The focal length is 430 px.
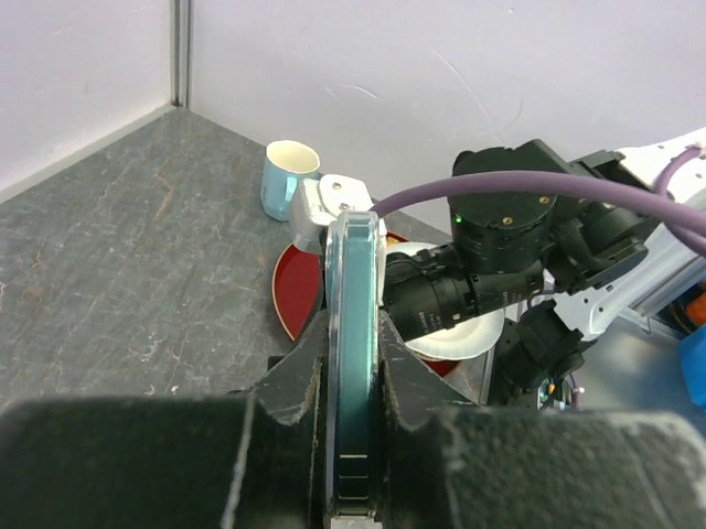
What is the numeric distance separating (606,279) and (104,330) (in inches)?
20.38

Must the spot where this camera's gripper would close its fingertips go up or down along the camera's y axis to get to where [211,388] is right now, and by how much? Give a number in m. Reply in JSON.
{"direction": "down", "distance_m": 0.122}

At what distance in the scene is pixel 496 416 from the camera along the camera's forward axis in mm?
34

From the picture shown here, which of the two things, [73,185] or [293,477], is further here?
[73,185]

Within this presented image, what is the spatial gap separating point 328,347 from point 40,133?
726 mm

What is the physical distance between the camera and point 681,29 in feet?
1.876

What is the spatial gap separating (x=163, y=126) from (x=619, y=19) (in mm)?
752

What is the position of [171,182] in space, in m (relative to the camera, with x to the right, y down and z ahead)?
(-0.306, -0.136, 0.701)

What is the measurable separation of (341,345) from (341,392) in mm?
10

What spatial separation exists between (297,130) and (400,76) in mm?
237

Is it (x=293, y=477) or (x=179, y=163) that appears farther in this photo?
(x=179, y=163)

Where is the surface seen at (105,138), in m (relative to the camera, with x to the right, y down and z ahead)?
(-0.432, -0.217, 0.728)

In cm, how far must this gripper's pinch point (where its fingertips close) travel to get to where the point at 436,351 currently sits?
42.9

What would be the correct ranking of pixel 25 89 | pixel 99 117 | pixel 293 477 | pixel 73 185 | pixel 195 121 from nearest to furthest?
pixel 293 477
pixel 25 89
pixel 73 185
pixel 99 117
pixel 195 121

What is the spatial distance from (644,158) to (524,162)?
0.485 ft

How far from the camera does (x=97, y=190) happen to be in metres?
0.644

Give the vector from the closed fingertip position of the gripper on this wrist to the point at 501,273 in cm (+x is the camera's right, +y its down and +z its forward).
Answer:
(9.3, -1.3, 12.9)

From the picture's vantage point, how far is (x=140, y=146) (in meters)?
0.738

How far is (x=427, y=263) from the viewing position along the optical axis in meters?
0.295

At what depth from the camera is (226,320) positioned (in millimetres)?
561

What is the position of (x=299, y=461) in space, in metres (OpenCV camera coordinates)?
(-0.009, 0.030, 0.065)

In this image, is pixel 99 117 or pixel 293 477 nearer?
pixel 293 477

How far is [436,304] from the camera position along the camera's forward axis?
287 mm

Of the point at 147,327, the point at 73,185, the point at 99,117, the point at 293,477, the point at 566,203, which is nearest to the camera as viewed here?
the point at 293,477

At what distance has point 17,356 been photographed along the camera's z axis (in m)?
0.455

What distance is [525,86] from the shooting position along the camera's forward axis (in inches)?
26.57

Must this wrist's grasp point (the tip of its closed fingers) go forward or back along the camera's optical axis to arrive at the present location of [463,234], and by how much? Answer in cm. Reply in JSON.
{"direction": "forward", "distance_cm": 9.4}
